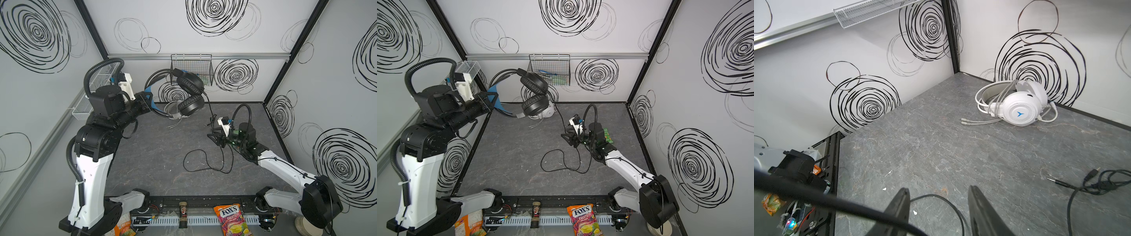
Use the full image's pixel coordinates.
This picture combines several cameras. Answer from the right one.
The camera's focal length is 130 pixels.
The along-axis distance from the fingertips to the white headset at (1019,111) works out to 10.7 in.
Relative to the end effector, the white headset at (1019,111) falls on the right.
